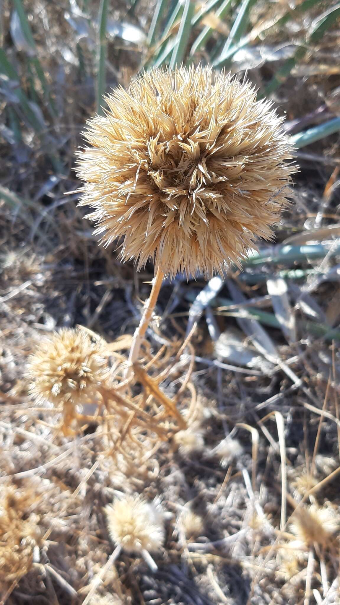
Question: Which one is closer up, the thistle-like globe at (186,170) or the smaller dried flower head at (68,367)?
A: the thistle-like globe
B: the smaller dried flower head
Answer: A

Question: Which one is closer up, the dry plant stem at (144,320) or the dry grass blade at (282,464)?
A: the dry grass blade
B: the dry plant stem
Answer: B

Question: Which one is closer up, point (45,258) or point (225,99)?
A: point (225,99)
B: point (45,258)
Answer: A

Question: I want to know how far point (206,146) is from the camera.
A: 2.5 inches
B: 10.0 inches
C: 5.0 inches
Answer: C

